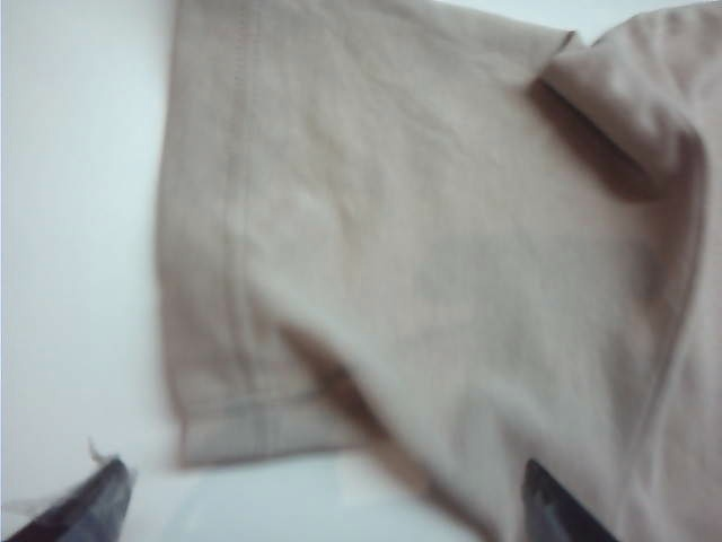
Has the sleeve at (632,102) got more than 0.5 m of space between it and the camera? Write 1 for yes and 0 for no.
0

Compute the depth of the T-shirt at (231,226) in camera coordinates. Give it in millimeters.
165 mm

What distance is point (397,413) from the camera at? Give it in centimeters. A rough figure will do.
17 cm

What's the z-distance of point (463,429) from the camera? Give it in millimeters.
178 mm

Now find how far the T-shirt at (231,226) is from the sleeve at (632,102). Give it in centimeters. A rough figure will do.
17 cm

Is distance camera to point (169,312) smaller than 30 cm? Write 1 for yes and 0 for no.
1

